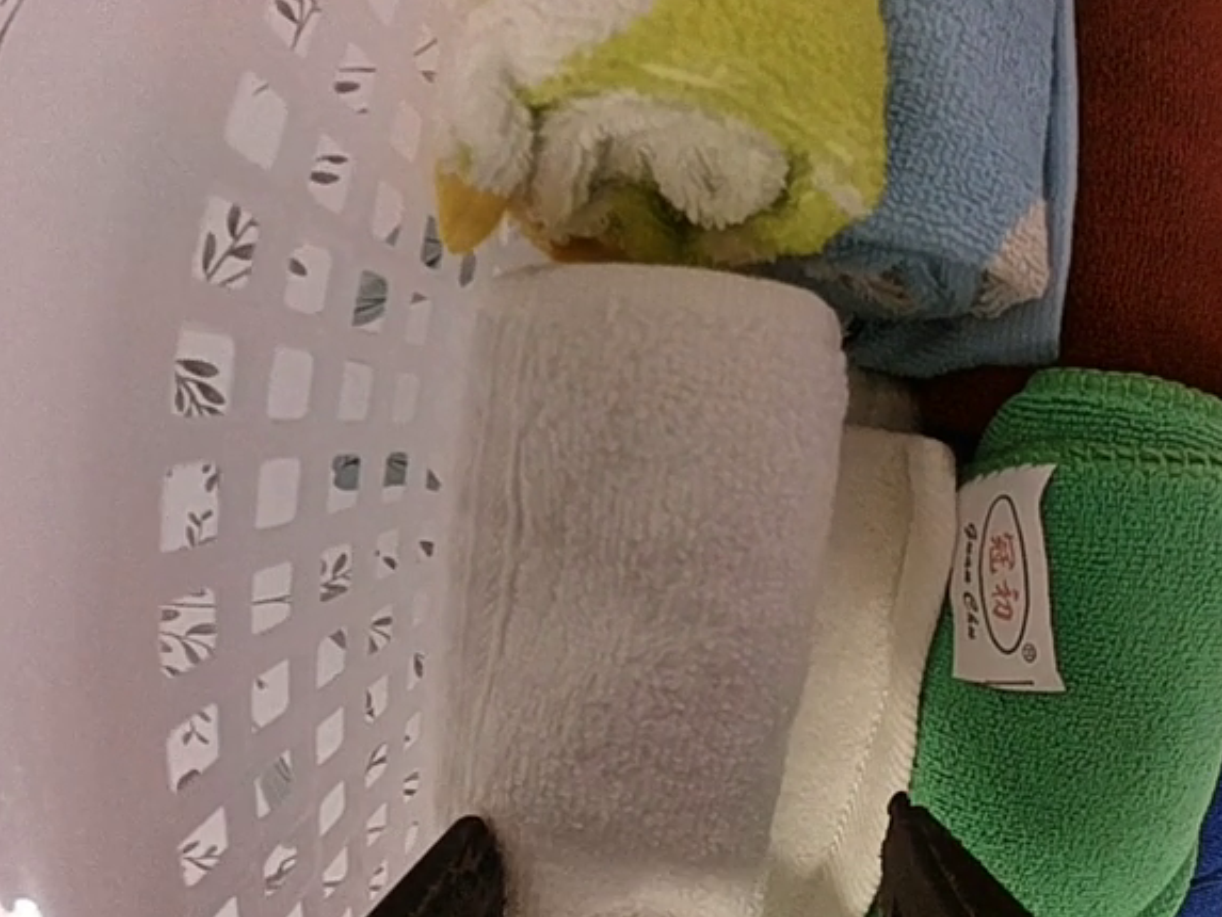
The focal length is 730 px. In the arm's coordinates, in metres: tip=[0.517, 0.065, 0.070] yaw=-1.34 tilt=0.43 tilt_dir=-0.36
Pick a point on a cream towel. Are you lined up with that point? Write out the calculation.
Cream towel: pixel (657, 589)
Where the gripper would land: (691, 848)
Offset right in the image ≈ -0.005 m
Offset up in the image ≈ 0.040 m
Image right, in the arm's axes = (cos(yaw), sin(yaw)) = (cos(-1.34), sin(-1.34)) = (0.229, -0.973)
Image up, in the arm's axes = (-sin(yaw), cos(yaw)) = (0.973, 0.229)
Move = offset right · image right + offset up · image up = -0.005 · (0.229, -0.973) + 0.040 · (0.973, 0.229) = (0.038, 0.014) m
New position = tip + move = (0.517, 0.065) + (0.038, 0.014) = (0.555, 0.079) m
Distance to move = √(0.038² + 0.014²) = 0.040 m
Lined up (within 0.02 m)? 0.040 ≥ 0.02, so no
